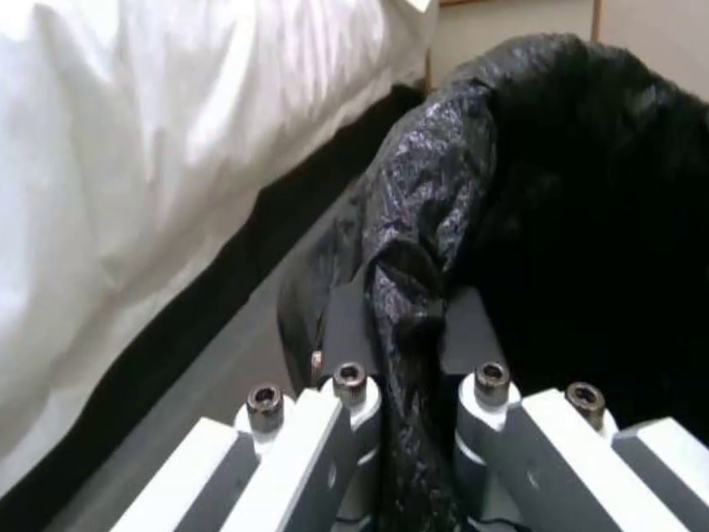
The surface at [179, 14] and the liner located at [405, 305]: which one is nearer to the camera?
liner located at [405, 305]
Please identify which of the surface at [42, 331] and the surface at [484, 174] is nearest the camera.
surface at [484, 174]
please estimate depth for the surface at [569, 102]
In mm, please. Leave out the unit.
146
